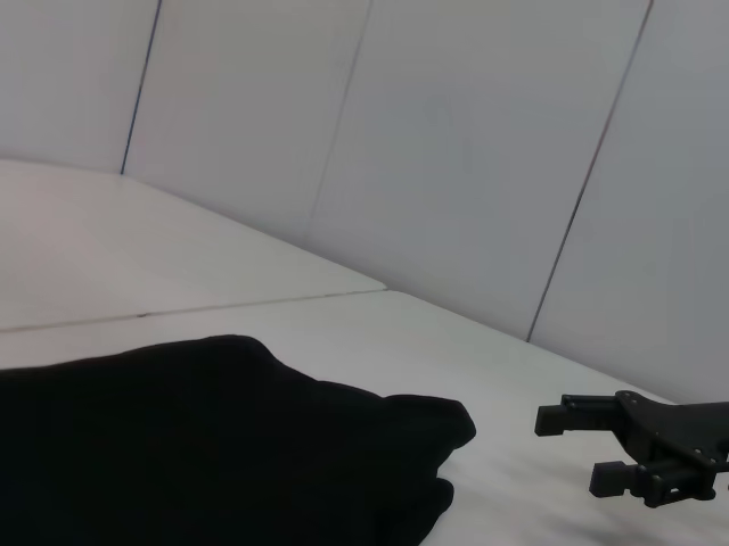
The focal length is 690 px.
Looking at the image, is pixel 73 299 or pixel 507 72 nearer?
pixel 73 299

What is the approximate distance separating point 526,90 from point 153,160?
0.63 m

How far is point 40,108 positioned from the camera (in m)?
1.07

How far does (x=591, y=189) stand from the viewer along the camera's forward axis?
0.87 m

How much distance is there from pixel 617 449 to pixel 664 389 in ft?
0.94

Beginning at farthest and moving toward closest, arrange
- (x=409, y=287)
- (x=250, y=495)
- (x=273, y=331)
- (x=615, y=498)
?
(x=409, y=287) → (x=273, y=331) → (x=615, y=498) → (x=250, y=495)

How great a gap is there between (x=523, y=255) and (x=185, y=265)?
432 millimetres

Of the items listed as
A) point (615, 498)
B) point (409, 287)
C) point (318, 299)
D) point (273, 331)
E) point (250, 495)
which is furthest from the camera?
point (409, 287)

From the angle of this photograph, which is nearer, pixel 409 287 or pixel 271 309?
pixel 271 309

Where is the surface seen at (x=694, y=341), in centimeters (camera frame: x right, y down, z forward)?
(39.5, 7.6, 82.0)

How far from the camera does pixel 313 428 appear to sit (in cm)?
43.8

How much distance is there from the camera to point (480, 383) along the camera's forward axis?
26.00 inches

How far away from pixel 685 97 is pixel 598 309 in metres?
0.27

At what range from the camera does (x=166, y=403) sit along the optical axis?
41.6cm

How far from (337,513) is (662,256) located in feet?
2.04

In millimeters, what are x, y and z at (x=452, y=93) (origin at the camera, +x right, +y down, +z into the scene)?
(131, -250, 946)

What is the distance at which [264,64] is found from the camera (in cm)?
107.7

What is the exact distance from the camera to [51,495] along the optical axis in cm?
31.0

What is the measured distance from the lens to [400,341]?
722mm

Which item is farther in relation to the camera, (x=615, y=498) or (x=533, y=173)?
(x=533, y=173)

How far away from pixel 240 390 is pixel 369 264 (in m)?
0.58

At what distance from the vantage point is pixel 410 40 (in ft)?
3.18

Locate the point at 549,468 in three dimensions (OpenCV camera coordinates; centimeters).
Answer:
(14.1, 14.0, 51.1)
